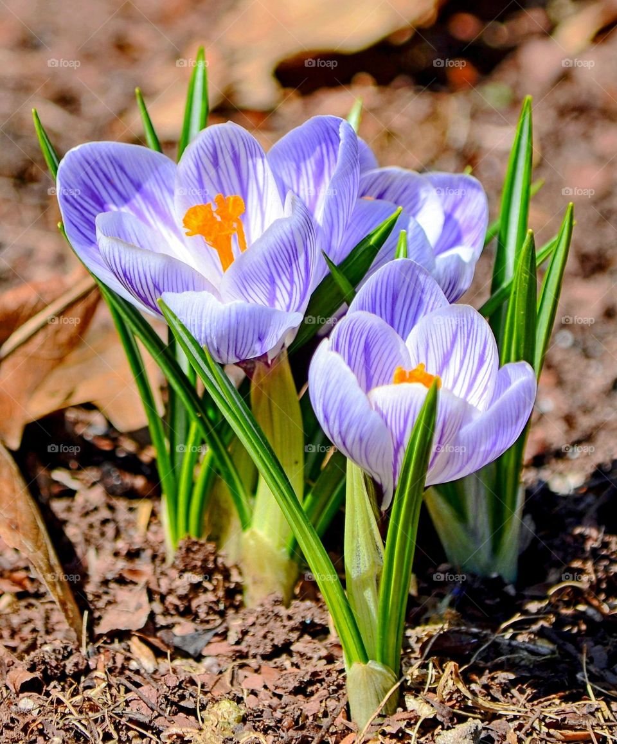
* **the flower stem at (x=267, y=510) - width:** 0.9 centimetres
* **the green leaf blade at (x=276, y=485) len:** 7.7 centimetres
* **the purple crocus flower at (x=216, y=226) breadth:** 5.5 centimetres
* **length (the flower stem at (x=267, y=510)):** 5.2 centimetres
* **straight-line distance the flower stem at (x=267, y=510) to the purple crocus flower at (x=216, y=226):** 6.2 centimetres
